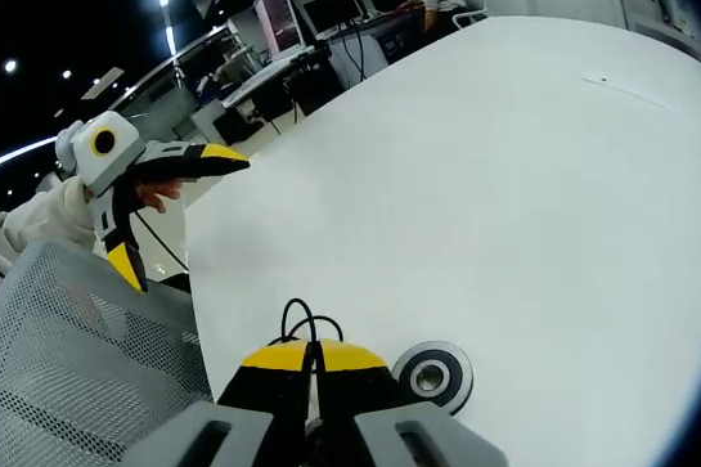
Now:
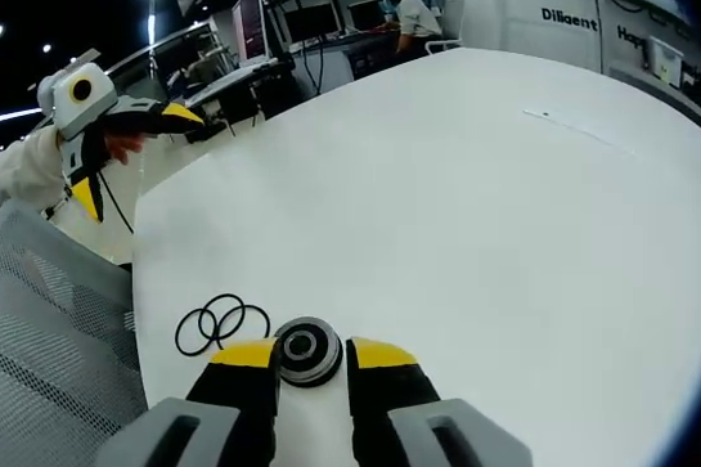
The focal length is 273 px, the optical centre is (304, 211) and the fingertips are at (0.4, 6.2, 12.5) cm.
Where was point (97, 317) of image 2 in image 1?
[153, 344]
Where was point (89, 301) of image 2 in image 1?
[142, 329]
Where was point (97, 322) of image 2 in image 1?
[154, 350]
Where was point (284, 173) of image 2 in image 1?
[331, 170]
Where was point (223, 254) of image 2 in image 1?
[280, 262]
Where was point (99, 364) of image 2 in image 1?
[162, 400]
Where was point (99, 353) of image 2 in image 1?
[160, 385]
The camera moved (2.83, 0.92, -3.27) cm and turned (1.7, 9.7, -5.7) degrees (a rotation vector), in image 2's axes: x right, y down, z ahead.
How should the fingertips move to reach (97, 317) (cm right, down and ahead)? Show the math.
Same point in image 1: (153, 344)
Lens distortion: too large to triangulate
Depth by eye ≈ 21.4 cm
Right of the camera ≈ -22.3 cm
Down from the camera ≈ 11.3 cm
Offset = (right, down, depth) - fingertips = (-22.3, 11.3, 21.4) - (0.4, 6.2, 12.5) = (-22.7, 5.1, 8.9) cm
Between the fingers? no
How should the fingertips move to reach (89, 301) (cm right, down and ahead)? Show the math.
Same point in image 1: (142, 329)
Lens distortion: too large to triangulate
Depth by eye ≈ 21.8 cm
Right of the camera ≈ -23.6 cm
Down from the camera ≈ 9.9 cm
Offset = (right, down, depth) - fingertips = (-23.6, 9.9, 21.8) - (0.4, 6.2, 12.5) = (-24.0, 3.7, 9.3) cm
Between the fingers? no
